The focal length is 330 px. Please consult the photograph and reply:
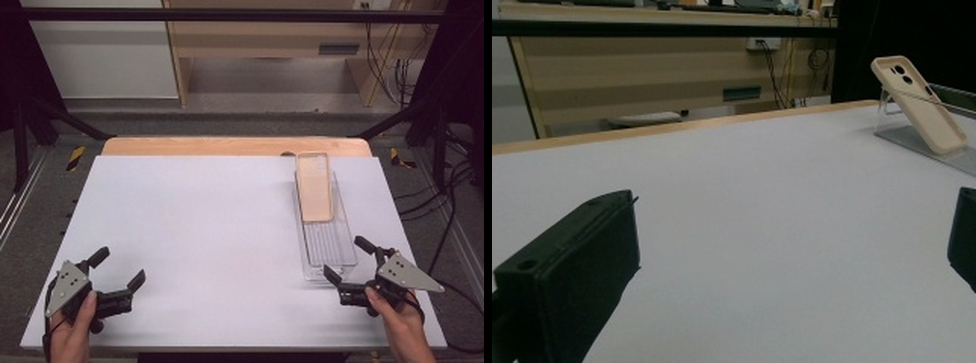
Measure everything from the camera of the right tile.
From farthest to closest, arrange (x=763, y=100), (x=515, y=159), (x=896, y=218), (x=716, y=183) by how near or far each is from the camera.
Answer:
1. (x=763, y=100)
2. (x=515, y=159)
3. (x=716, y=183)
4. (x=896, y=218)

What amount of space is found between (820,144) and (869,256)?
0.762 ft

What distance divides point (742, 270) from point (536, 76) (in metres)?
1.352

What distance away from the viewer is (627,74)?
55.21 inches

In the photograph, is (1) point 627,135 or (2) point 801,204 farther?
(1) point 627,135

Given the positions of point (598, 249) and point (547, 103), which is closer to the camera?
point (598, 249)

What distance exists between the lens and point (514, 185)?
0.336 meters

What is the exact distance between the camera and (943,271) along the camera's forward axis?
0.231 metres

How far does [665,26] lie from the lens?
108.1 cm

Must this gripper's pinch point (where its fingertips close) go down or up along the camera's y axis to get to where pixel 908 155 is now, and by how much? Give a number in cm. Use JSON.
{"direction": "up", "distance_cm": 4.3}

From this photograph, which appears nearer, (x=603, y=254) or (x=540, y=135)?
(x=603, y=254)

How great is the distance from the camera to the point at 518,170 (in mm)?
366

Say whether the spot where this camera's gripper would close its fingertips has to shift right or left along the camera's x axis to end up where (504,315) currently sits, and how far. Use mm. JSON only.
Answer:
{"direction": "left", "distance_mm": 57}

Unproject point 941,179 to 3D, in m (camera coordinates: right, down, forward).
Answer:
(0.241, -0.003, 0.362)

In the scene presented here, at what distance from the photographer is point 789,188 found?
340 mm

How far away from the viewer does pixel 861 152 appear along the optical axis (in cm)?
42.7

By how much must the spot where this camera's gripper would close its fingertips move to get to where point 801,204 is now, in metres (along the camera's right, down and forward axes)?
(0.046, 0.015, 0.198)

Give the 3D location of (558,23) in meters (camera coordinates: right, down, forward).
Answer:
(-0.497, -0.448, 0.964)

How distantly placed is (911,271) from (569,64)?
1404 millimetres

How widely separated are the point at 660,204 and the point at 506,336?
253mm

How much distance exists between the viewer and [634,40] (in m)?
1.350

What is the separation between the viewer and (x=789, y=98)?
1796mm

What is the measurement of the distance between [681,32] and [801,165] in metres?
0.903

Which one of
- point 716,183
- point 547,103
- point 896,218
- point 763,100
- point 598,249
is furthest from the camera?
point 763,100

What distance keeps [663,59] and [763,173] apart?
1229 mm

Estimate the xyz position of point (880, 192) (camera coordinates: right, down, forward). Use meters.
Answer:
(0.153, 0.012, 0.333)

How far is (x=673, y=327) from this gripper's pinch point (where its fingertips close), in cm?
12.4
